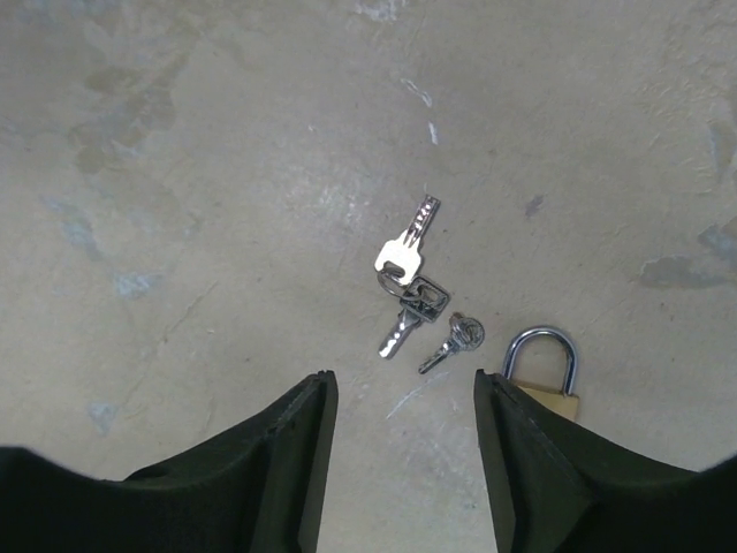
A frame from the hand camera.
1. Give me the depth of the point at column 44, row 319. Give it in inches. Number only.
10
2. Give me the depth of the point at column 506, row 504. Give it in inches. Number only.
4
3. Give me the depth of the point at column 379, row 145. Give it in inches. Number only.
9
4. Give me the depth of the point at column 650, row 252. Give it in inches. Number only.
8
